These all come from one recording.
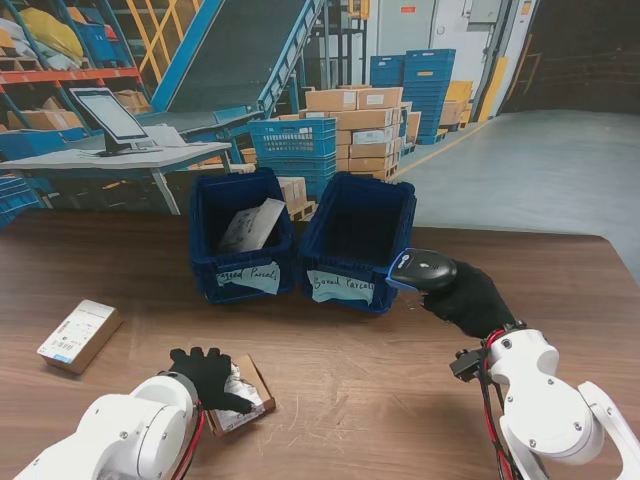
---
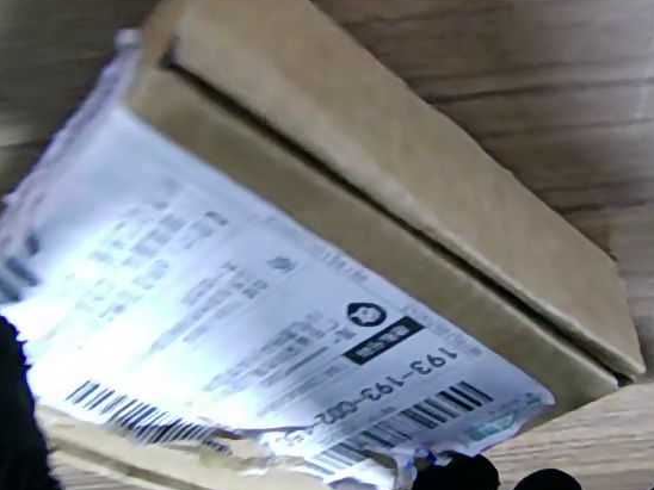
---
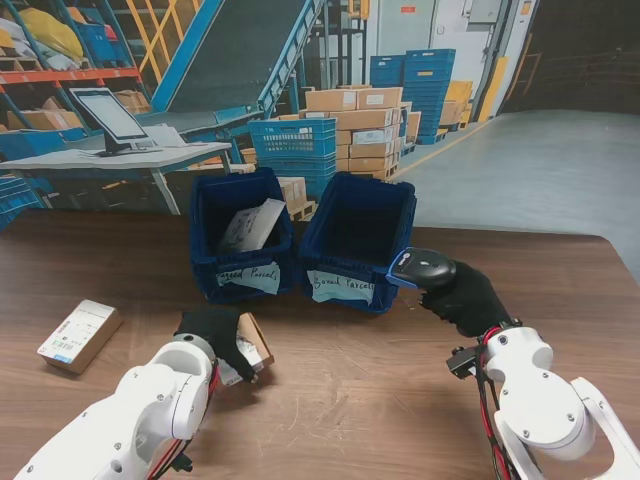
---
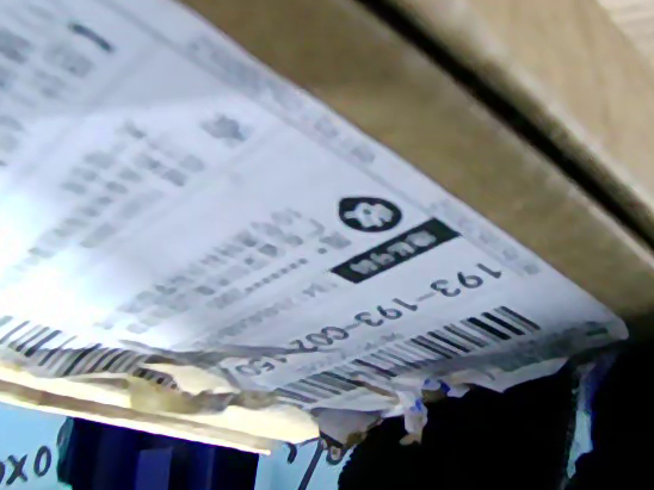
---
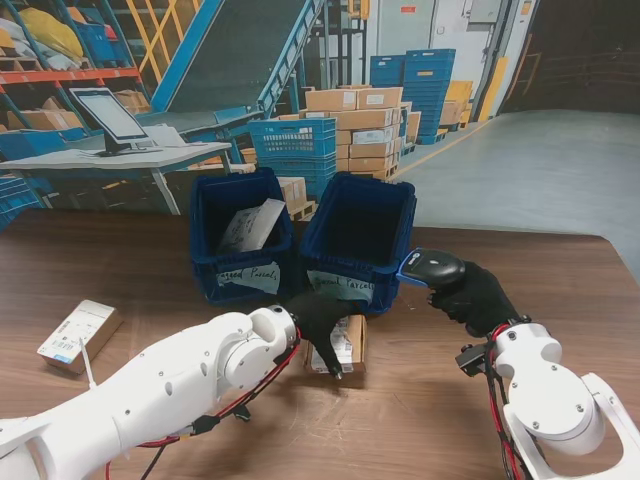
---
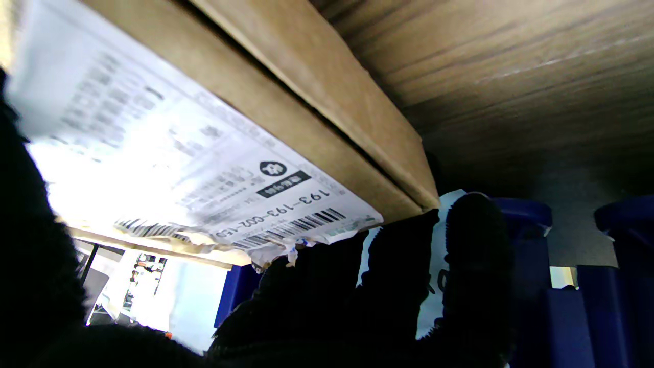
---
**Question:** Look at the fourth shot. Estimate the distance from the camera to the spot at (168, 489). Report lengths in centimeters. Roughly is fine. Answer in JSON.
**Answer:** {"answer_cm": 26}

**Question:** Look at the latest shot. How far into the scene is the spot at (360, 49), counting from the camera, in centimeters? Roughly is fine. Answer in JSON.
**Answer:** {"answer_cm": 9}

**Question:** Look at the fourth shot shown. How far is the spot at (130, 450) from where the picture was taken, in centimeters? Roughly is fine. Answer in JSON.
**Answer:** {"answer_cm": 28}

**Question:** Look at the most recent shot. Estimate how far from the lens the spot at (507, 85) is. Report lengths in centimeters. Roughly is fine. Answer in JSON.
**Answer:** {"answer_cm": 9}

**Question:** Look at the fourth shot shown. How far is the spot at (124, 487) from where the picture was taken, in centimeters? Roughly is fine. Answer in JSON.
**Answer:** {"answer_cm": 27}

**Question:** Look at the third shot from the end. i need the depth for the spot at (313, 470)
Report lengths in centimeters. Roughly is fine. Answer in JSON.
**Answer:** {"answer_cm": 25}

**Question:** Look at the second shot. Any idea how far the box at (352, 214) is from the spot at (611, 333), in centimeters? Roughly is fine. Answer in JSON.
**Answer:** {"answer_cm": 6}

